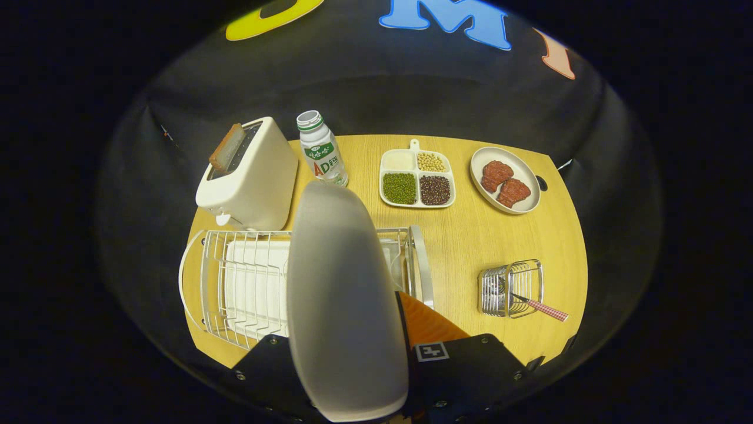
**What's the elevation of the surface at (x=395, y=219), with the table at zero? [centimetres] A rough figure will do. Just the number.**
0

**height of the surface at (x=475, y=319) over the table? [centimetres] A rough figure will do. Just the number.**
0

